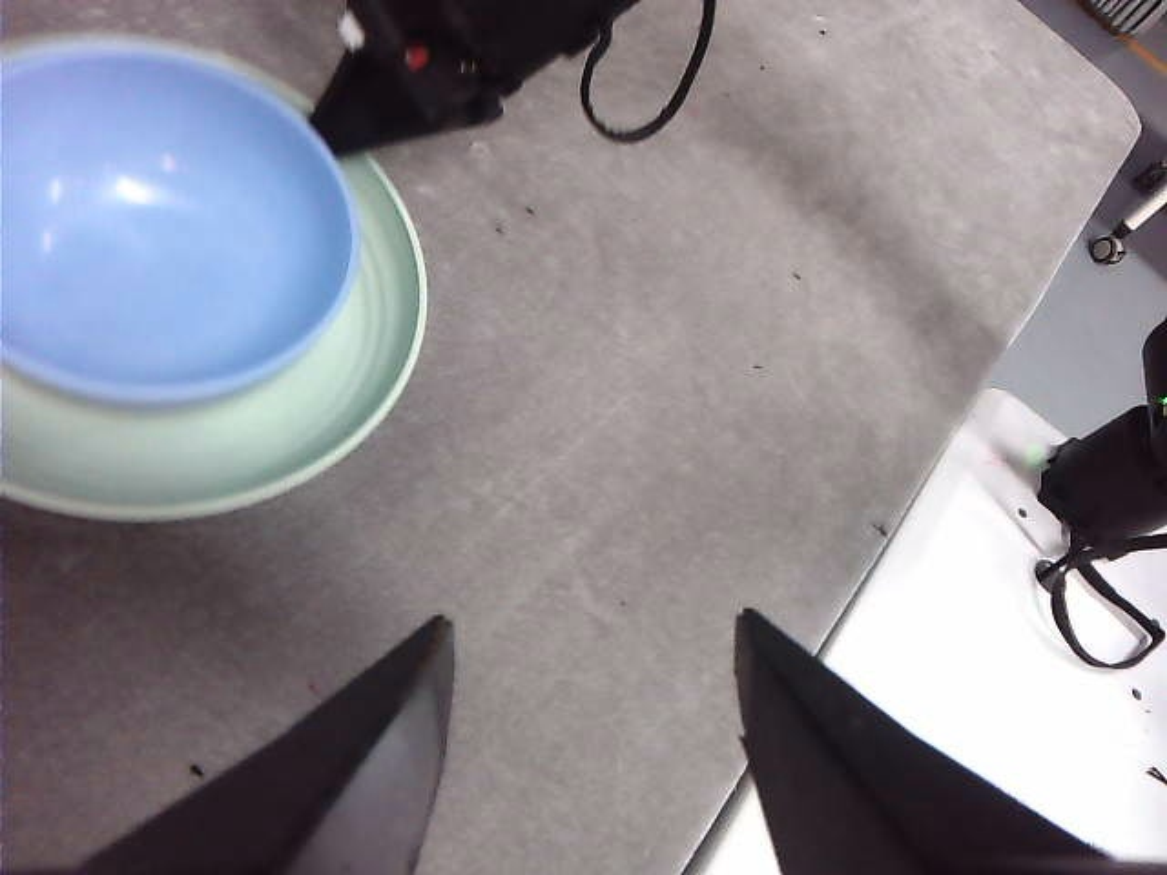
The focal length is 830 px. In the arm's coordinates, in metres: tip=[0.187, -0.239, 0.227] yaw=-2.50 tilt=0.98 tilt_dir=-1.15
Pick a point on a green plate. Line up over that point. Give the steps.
Green plate: at (79, 456)
Spot straight below the gripper: (424, 842)
Error right in the picture ≈ -0.133 m
Error up in the picture ≈ 0.109 m
Picture right, in the arm's axes = (cos(yaw), sin(yaw)) = (cos(-2.50), sin(-2.50)) = (-0.801, -0.598)
Picture up, in the arm's axes = (-sin(yaw), cos(yaw)) = (0.598, -0.801)
Move = error right * picture right + error up * picture up = -0.133 * (-0.801, -0.598) + 0.109 * (0.598, -0.801) = (0.172, -0.008) m
Goal = tip + move = (0.187, -0.239) + (0.172, -0.008) = (0.359, -0.247) m
Distance to move = sqrt(0.172^2 + (-0.008)^2) = 0.172 m
Lined up already (within 0.02 m)? 0.172 >= 0.02, so no
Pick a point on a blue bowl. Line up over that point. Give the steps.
Blue bowl: at (179, 236)
Spot straight below the gripper: (424, 842)
Error right in the picture ≈ -0.123 m
Error up in the picture ≈ 0.204 m
Picture right, in the arm's axes = (cos(yaw), sin(yaw)) = (cos(-2.50), sin(-2.50)) = (-0.801, -0.598)
Picture up, in the arm's axes = (-sin(yaw), cos(yaw)) = (0.598, -0.801)
Move = error right * picture right + error up * picture up = -0.123 * (-0.801, -0.598) + 0.204 * (0.598, -0.801) = (0.221, -0.090) m
Goal = tip + move = (0.187, -0.239) + (0.221, -0.090) = (0.408, -0.329) m
Distance to move = sqrt(0.221^2 + (-0.090)^2) = 0.239 m
Lined up already (within 0.02 m)? 0.239 >= 0.02, so no
